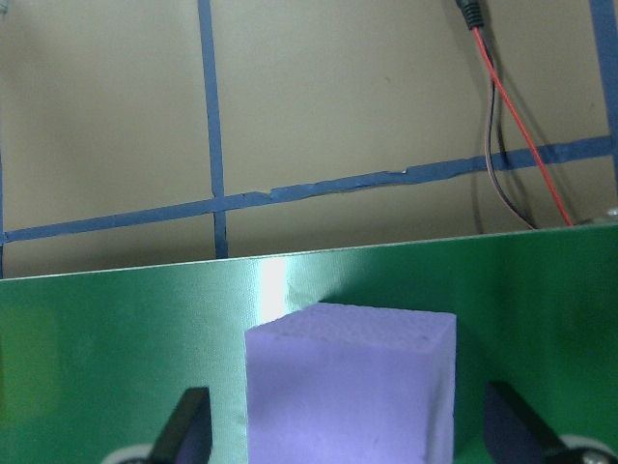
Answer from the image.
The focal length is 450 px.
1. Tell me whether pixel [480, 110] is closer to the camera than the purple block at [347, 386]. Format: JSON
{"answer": false}
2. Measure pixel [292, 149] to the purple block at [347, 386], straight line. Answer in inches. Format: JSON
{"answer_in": 7.2}
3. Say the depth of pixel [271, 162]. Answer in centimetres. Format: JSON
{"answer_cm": 29.4}
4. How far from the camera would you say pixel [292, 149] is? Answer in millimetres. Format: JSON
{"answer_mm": 288}
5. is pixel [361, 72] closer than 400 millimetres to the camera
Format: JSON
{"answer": true}
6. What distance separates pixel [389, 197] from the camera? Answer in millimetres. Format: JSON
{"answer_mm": 262}
